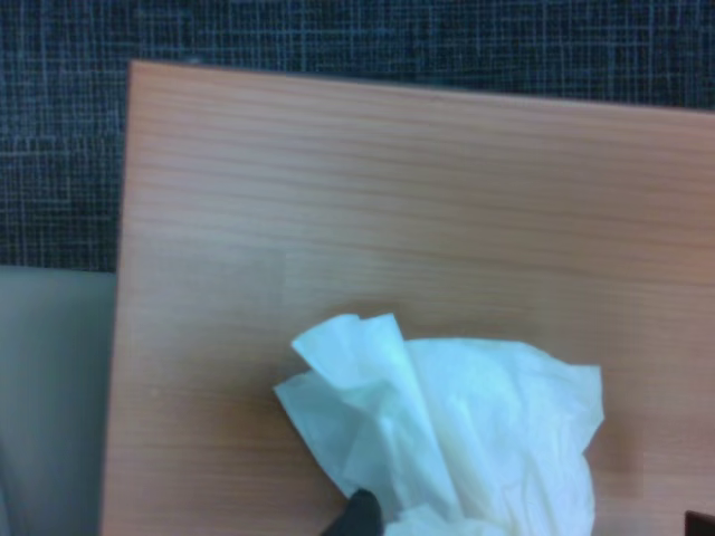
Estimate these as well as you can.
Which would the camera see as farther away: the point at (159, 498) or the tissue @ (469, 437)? the point at (159, 498)
